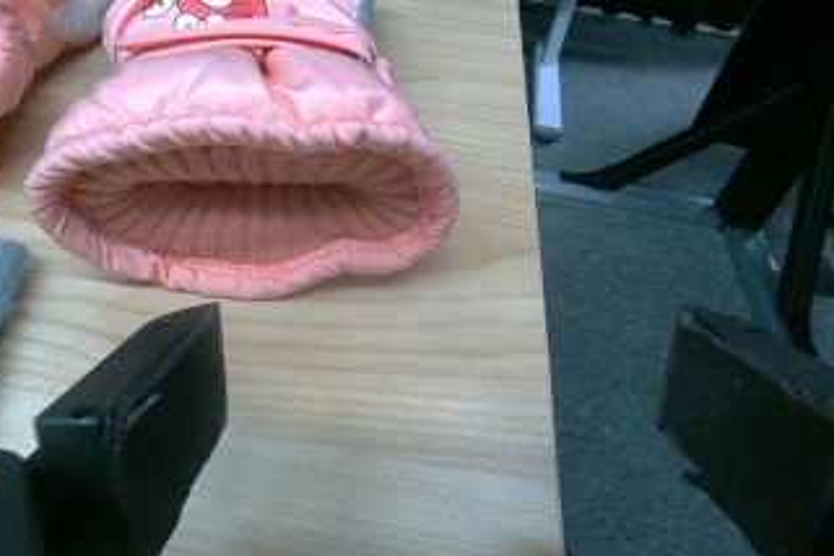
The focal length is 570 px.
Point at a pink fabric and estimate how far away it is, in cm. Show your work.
Location: (240, 175)
Edge pixels: (48, 149), (437, 149)
Span in pixels = 437 − 48 = 389 px
True span ≈ 8.2 cm
Distance from the camera = focal length × true span / span in pixels = 570 × 8.2 / 389 = 12.0 cm
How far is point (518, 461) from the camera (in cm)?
12.9
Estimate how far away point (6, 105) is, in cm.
15.7
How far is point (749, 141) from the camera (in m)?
1.140
